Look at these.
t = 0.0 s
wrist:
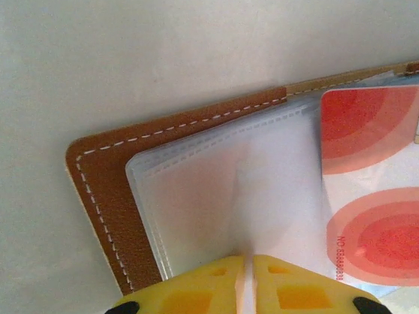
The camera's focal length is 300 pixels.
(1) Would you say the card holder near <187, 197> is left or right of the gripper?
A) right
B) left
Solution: B
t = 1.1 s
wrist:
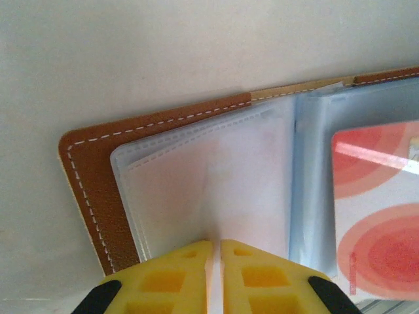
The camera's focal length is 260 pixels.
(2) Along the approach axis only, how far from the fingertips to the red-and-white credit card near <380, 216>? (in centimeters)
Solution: 1.1 cm
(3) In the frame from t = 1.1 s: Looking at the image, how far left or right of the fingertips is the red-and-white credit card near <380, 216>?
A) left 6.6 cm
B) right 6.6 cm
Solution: B
